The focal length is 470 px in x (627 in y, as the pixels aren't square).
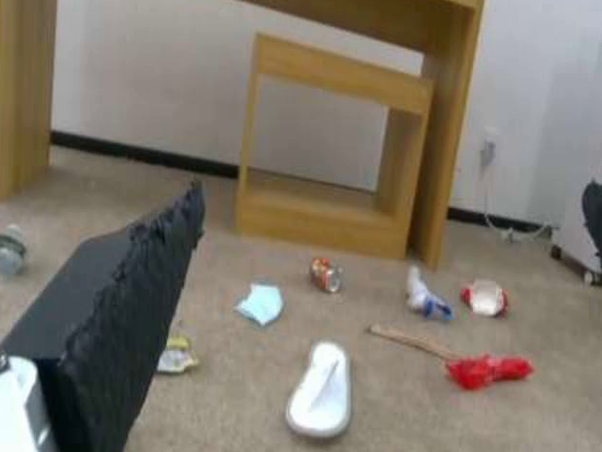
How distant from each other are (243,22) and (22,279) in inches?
47.56

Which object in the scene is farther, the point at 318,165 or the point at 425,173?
the point at 318,165

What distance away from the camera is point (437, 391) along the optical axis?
3.148 feet

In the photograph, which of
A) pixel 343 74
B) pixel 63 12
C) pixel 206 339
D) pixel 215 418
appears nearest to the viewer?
pixel 215 418

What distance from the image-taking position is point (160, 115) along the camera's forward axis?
1983 mm

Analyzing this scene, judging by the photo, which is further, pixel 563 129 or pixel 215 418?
pixel 563 129

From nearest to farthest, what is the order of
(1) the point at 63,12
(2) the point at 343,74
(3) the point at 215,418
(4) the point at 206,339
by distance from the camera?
(3) the point at 215,418 → (4) the point at 206,339 → (2) the point at 343,74 → (1) the point at 63,12

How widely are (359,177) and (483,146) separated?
2.108ft

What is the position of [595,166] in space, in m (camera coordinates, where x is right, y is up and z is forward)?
(1.241, 0.187, 1.794)

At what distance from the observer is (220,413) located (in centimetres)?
80.4

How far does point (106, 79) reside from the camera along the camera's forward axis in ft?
6.343

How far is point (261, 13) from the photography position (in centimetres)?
196.0

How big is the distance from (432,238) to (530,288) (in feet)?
1.362

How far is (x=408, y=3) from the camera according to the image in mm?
1693

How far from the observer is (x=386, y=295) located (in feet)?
4.348

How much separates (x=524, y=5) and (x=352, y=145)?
38.87 inches

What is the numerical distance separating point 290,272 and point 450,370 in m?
0.509

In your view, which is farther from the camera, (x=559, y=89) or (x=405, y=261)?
(x=559, y=89)

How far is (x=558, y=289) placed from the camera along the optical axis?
1657 mm

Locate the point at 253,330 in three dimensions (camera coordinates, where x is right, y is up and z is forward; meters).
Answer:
(-0.099, -0.171, 1.040)

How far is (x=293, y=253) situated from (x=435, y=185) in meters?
0.528

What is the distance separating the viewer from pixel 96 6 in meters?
1.878

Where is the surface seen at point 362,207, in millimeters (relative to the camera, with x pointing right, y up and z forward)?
(233, 51, 1701)
